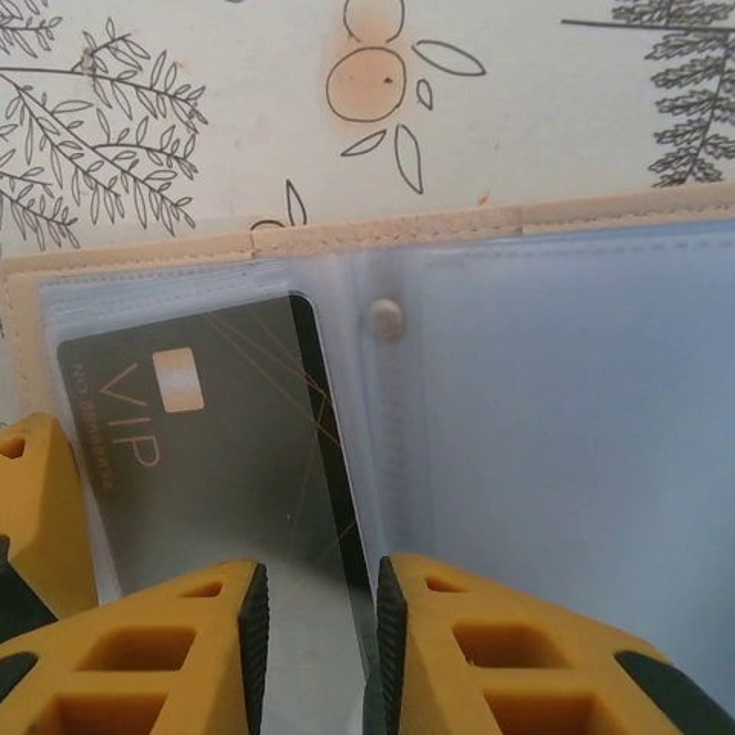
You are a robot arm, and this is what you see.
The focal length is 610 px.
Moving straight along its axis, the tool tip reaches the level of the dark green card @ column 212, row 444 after 2.4cm.
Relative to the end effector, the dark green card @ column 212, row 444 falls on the left.
